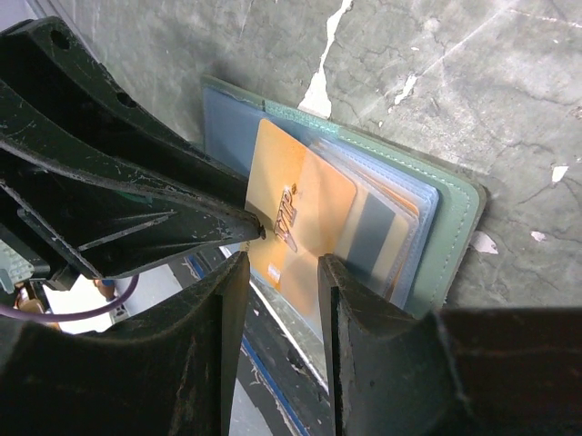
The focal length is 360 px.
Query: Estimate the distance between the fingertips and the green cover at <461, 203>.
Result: About 71 millimeters
